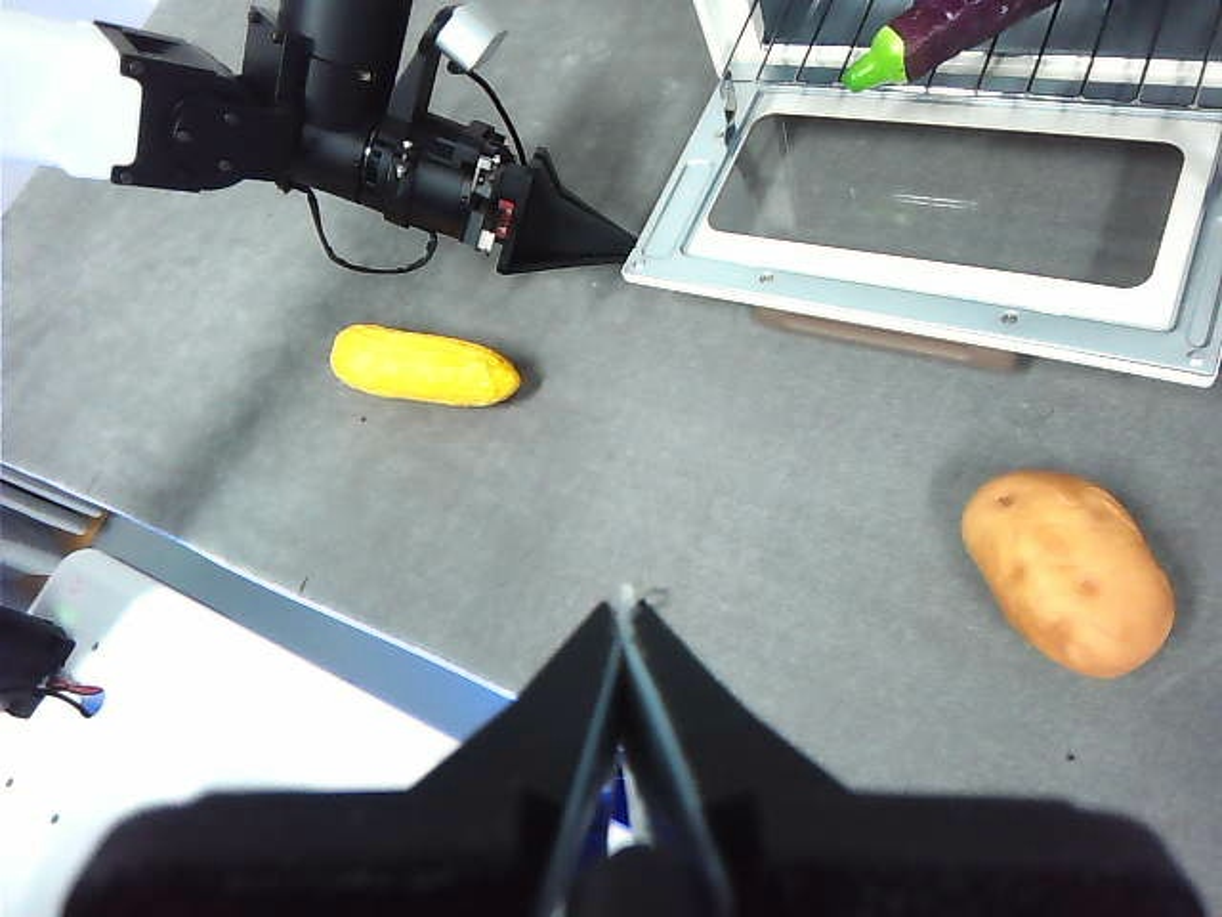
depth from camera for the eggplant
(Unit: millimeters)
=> 413
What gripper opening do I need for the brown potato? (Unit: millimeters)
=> 61
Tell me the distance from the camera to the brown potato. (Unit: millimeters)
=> 338
